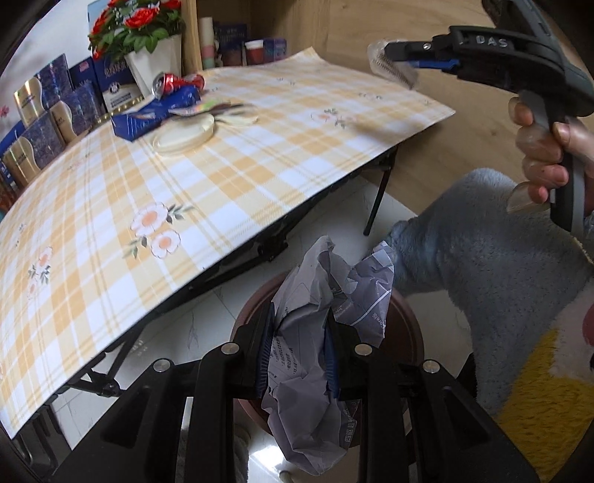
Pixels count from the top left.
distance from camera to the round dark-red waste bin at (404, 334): 11.3 inches
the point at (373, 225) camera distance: 32.7 inches
